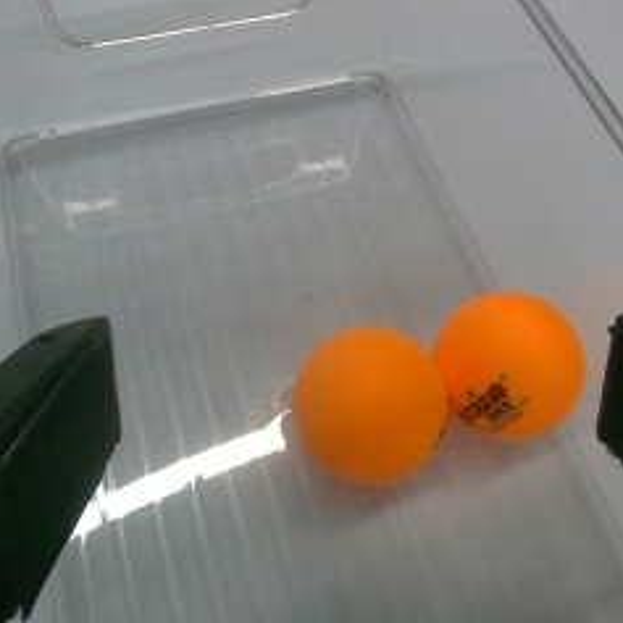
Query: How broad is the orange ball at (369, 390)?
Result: 3.8 cm.
